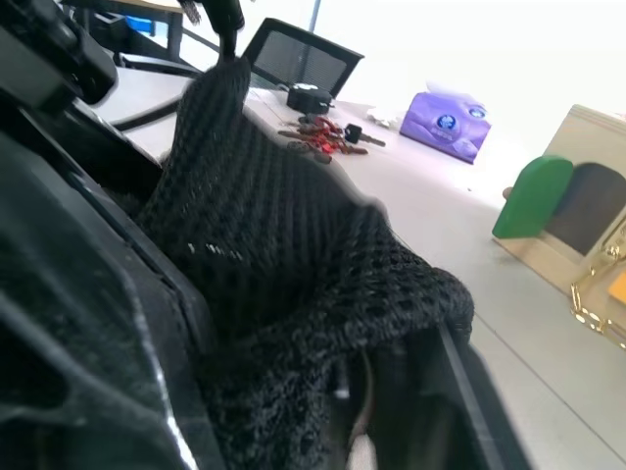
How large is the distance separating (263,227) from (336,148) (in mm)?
386

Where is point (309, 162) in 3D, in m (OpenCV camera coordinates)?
(-0.001, -0.021, 0.112)

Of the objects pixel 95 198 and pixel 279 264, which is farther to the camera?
pixel 279 264

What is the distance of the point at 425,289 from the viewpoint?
62 millimetres

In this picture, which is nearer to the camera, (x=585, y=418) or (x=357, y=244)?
(x=357, y=244)

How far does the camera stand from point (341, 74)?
87.6 centimetres

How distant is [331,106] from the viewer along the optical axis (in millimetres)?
626

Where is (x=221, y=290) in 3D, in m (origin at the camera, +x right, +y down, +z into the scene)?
(-0.019, 0.012, 0.081)

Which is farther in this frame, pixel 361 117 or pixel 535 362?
pixel 361 117

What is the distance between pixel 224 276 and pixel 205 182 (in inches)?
0.92

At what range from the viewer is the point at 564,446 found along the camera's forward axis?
0.616ft

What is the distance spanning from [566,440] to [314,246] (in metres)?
0.19

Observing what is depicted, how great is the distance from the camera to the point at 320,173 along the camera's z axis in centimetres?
11.2

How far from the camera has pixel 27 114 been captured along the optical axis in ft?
0.20

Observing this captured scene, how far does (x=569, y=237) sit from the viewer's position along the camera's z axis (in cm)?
30.2

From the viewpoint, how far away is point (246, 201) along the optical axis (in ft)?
0.29

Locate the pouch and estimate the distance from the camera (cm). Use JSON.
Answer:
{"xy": [295, 254], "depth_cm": 8.3}

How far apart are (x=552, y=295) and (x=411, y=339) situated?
0.30 m
